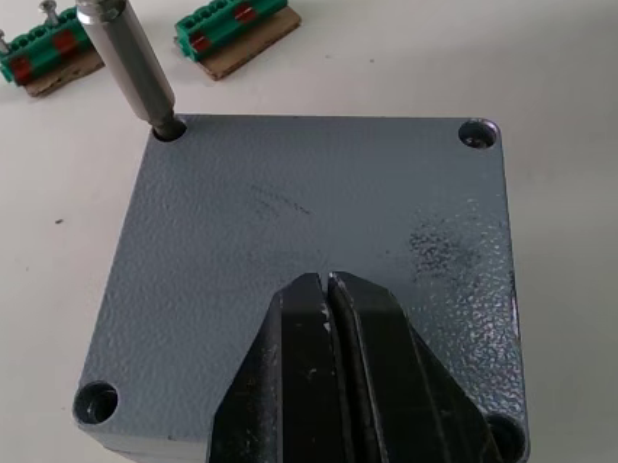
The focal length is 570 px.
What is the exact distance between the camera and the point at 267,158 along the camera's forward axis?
0.414 feet

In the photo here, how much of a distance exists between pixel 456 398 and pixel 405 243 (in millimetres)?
47

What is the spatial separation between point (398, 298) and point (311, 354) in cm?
3.7

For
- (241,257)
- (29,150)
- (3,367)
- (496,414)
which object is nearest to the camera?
(496,414)

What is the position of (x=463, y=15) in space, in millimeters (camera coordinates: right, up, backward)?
(59, 83, -225)

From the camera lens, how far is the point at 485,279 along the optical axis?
10.9 cm

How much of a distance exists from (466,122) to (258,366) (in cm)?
8.0

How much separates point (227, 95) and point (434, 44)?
0.262 ft

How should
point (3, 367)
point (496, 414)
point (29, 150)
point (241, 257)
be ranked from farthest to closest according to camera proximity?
point (29, 150), point (3, 367), point (241, 257), point (496, 414)

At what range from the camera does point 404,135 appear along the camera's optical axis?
12.9 cm

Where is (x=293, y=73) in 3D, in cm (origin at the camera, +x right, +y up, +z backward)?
(-0.6, 5.9, -21.6)

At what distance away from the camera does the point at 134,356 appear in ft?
0.335

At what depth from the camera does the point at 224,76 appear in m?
0.215

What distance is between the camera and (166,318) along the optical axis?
106 millimetres

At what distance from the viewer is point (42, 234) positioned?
0.185m

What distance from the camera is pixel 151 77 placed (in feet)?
0.404

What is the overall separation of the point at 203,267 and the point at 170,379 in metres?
0.023

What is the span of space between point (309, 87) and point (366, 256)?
11.6 cm

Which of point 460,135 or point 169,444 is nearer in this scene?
point 169,444

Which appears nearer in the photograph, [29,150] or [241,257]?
[241,257]

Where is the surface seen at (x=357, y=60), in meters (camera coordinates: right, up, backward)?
(0.018, 0.064, -0.217)

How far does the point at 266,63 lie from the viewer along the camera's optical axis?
21.9cm
